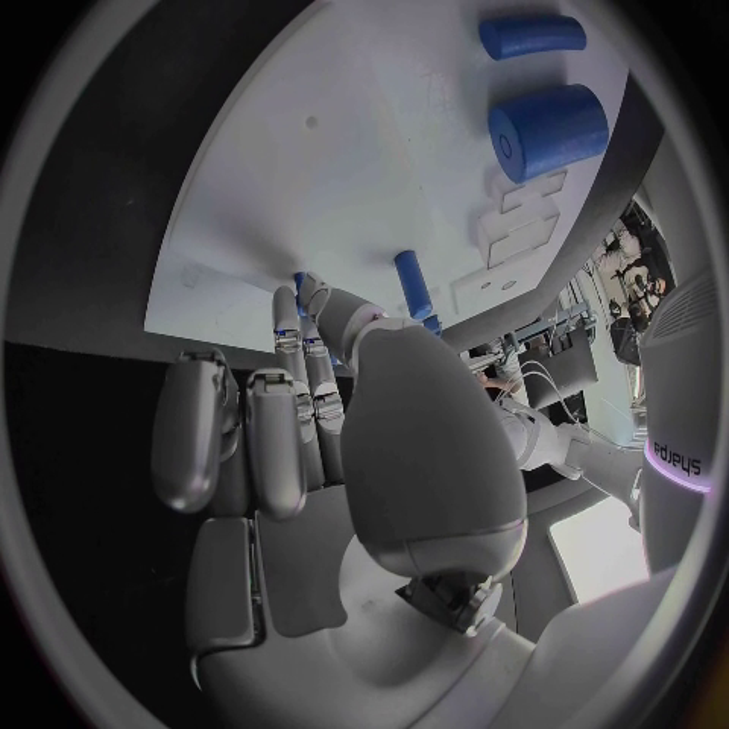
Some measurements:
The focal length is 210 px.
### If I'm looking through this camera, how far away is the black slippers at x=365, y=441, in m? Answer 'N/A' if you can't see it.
N/A

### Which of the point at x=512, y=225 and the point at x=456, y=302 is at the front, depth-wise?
The point at x=512, y=225.

